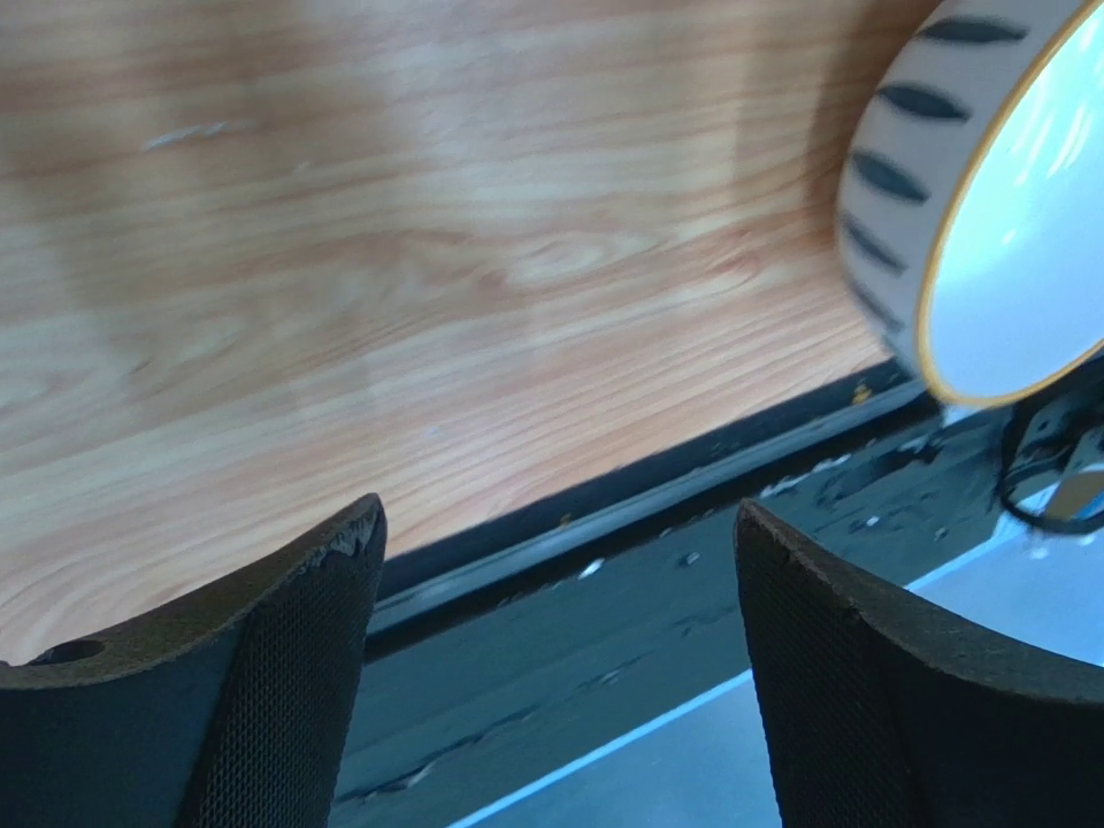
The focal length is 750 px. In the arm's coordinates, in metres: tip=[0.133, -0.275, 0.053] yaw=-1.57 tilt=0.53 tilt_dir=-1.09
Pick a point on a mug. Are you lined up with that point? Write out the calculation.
Mug: pixel (1074, 116)
Spot straight below the gripper: (470, 394)
Error right in the image ≈ 0.158 m
Error up in the image ≈ 0.055 m
Image right, in the arm's axes = (cos(yaw), sin(yaw)) = (cos(-1.57), sin(-1.57)) = (0.001, -1.000)
Image up, in the arm's axes = (-sin(yaw), cos(yaw)) = (1.000, 0.001)
Move = error right × image right + error up × image up = 0.158 × (0.001, -1.000) + 0.055 × (1.000, 0.001) = (0.055, -0.158) m
New position = tip + move = (0.133, -0.275) + (0.055, -0.158) = (0.188, -0.433) m
Length of the move = √(0.055² + (-0.158)²) = 0.167 m
Lined up (within 0.02 m)? 0.167 ≥ 0.02, so no
